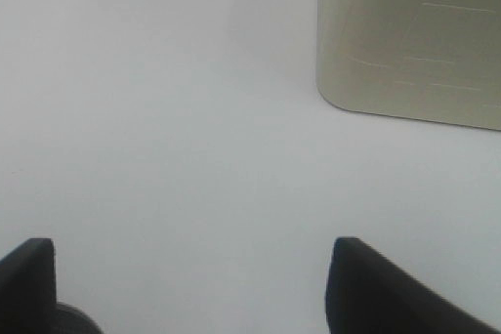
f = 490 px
[INFO] finger-to-beige basket near (411, 21) gap: 0.28 m
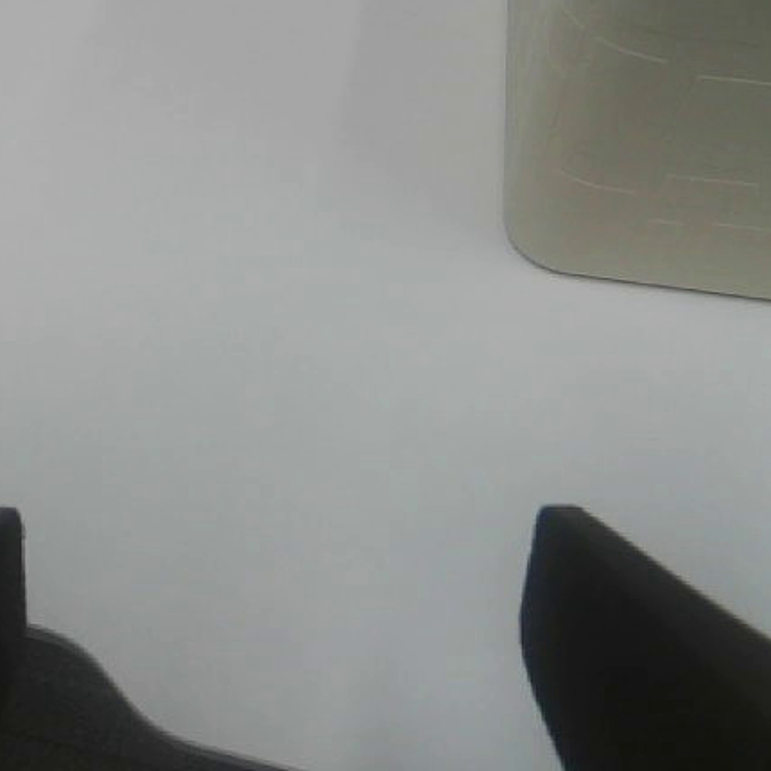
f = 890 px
[INFO] finger-to-beige basket near (678, 119) gap: 0.28 m
